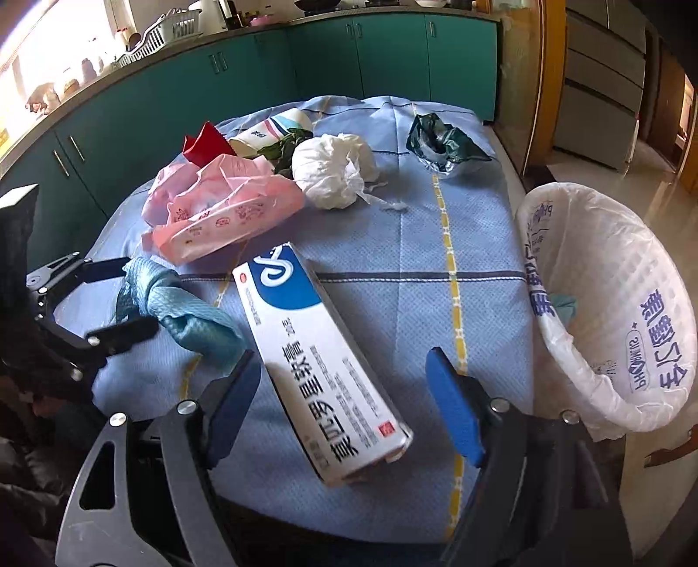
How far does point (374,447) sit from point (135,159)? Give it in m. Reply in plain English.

The straight-line distance between point (135,159) and point (374,447) is 0.905 m.

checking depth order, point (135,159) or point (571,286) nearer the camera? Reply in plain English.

Checking point (135,159) against point (571,286), the one with less depth is point (571,286).

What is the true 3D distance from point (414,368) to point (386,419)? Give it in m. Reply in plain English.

Going straight from point (414,368) to point (386,419) covers 0.041 m.

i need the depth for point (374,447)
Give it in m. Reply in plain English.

Relative to the camera, point (374,447) sits at a depth of 0.089 m.

